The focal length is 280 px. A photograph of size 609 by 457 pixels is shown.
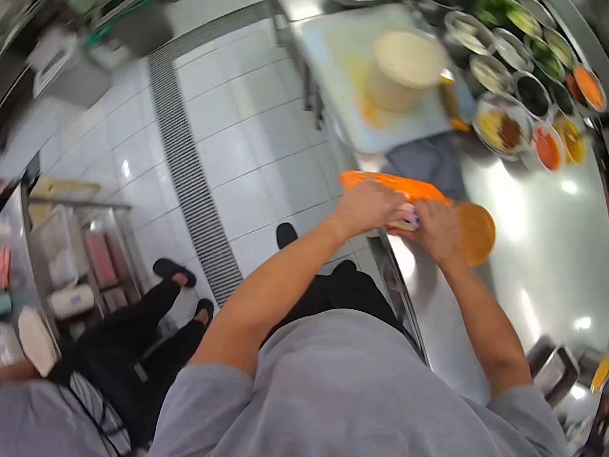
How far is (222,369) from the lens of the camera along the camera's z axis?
0.255m

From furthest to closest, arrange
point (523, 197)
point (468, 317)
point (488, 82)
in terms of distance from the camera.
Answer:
point (523, 197), point (488, 82), point (468, 317)

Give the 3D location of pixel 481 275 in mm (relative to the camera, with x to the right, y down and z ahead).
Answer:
(434, 111, 573)

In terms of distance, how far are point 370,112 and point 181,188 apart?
1.273m

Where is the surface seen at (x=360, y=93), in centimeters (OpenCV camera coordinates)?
(12.0, -29.9, 55.0)

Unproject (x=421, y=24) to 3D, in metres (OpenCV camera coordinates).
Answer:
(0.295, -0.544, 0.533)

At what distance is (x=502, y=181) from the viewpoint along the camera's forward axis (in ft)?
4.744

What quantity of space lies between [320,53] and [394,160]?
311 millimetres

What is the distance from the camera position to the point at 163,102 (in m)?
1.477

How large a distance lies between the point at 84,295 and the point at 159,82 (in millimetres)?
1383

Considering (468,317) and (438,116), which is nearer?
(468,317)

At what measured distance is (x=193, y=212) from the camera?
150.4 cm

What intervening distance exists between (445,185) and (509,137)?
8.09 inches

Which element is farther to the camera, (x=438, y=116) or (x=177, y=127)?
(x=177, y=127)

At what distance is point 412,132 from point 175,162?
4.575ft

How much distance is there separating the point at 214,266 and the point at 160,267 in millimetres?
331

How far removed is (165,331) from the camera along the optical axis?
1492mm

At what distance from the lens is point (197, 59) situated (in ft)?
4.672

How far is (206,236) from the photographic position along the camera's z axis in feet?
4.935

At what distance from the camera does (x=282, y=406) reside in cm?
21.7

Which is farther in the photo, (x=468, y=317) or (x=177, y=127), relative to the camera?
(x=177, y=127)

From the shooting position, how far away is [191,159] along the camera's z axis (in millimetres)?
1504

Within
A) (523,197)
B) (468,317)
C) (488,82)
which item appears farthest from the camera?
(523,197)
